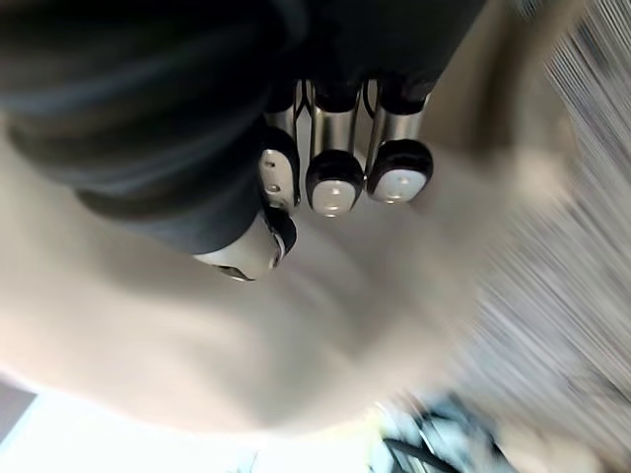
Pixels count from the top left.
camera proximity point [313, 172] vs point [60, 60] = Point [60, 60].
point [238, 273] camera range = 9.8 centimeters.
measured depth of point [348, 120] = 8.8 centimeters.
lens-to-point [400, 117] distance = 8.4 centimeters.
point [200, 230] depth (from camera) = 7.1 centimeters.
point [238, 273] ↔ point [313, 172] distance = 4.1 centimeters.
